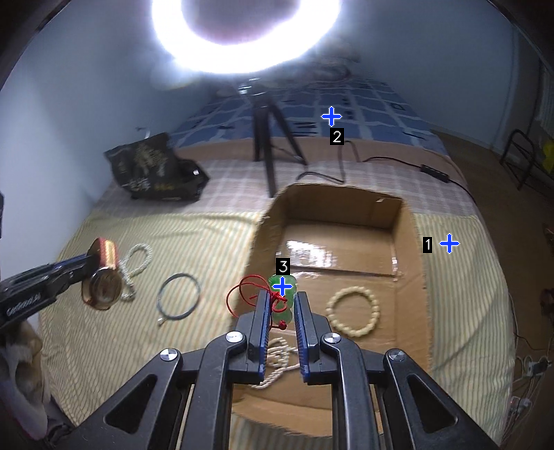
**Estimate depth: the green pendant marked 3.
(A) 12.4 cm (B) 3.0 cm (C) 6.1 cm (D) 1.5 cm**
A

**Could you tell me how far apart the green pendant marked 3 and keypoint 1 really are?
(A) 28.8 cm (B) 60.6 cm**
A

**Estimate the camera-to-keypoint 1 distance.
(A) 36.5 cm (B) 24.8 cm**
B

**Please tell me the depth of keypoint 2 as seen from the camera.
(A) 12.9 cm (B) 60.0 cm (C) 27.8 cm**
B

